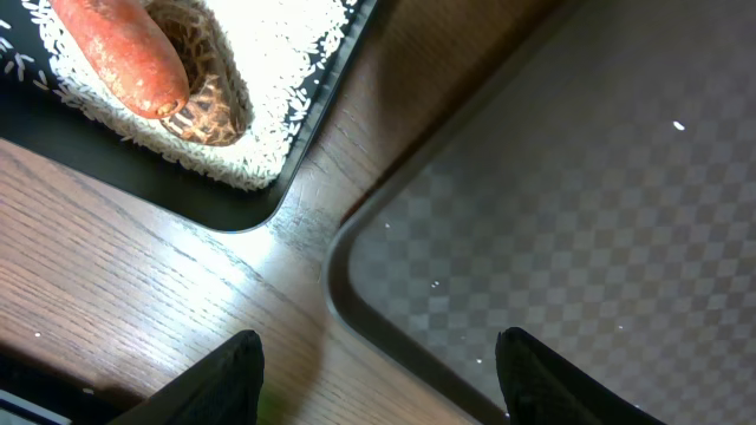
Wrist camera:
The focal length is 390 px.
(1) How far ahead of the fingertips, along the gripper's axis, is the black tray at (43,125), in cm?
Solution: around 9.8 centimeters
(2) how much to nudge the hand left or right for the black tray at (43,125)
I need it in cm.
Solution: left: 15.0 centimeters
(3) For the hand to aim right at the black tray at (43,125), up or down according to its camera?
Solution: up
